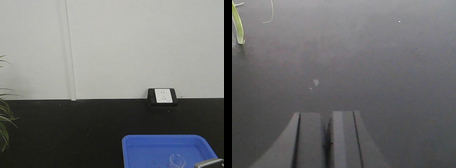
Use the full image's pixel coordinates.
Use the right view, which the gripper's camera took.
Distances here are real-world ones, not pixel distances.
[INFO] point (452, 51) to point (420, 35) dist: 7.1 cm
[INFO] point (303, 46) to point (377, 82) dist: 16.0 cm
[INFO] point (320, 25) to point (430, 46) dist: 22.2 cm
